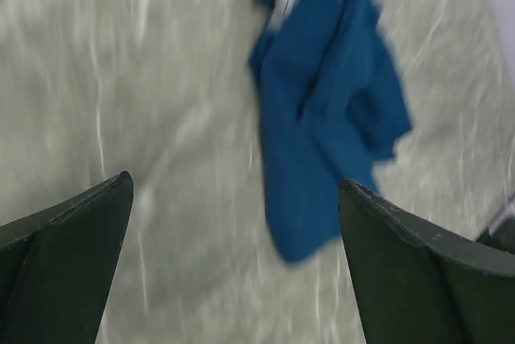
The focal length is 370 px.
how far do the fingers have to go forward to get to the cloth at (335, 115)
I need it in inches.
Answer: 6.3 inches
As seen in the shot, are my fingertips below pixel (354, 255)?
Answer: no
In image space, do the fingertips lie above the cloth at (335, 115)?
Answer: no
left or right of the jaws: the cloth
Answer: right
